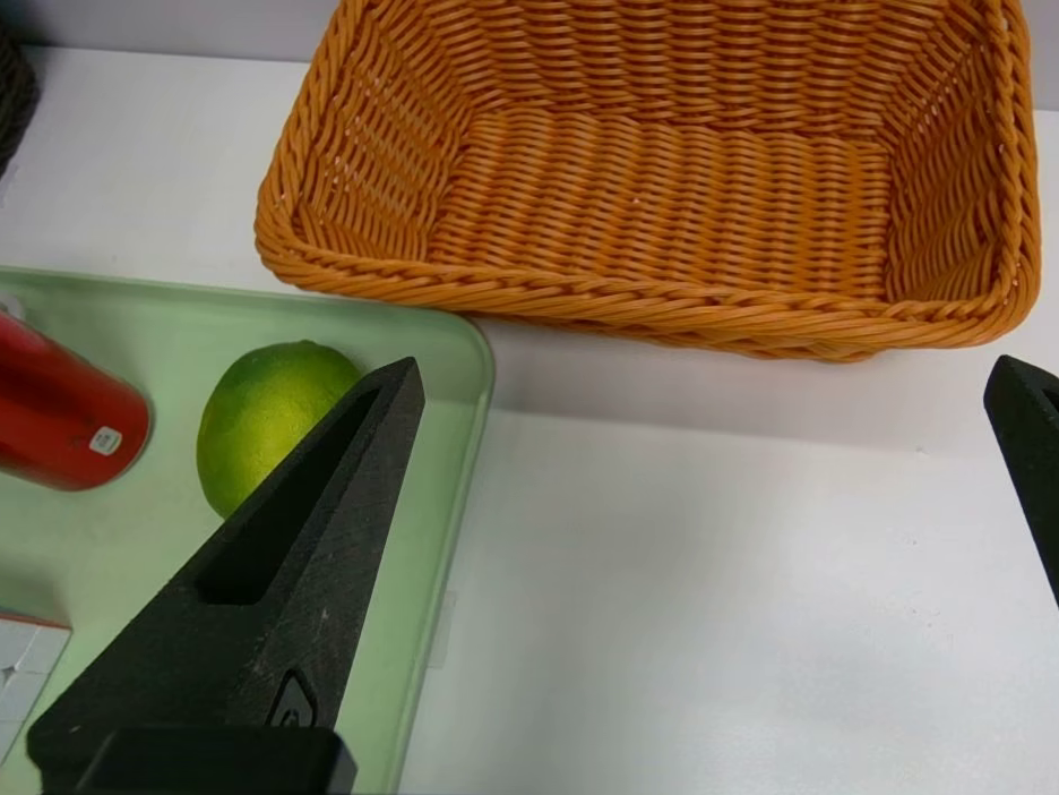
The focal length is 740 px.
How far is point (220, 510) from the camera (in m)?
0.287
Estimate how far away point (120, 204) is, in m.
0.403
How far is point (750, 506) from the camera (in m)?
0.319
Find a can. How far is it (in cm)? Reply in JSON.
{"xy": [10, 395], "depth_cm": 27.2}
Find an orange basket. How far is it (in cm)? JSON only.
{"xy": [656, 193], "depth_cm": 37.4}
